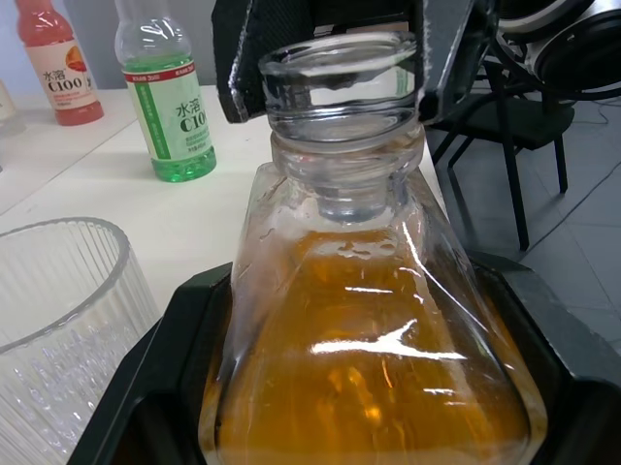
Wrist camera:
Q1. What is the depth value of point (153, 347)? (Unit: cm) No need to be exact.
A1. Looks like 6 centimetres.

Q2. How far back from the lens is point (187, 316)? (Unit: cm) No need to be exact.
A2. Close to 7 centimetres.

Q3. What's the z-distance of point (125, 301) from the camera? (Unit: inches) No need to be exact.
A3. About 5 inches.

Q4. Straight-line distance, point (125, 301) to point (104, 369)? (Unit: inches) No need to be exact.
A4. They're about 1 inch apart.

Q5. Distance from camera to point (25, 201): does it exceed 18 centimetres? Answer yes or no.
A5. Yes.

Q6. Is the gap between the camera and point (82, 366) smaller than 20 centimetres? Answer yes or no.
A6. Yes.

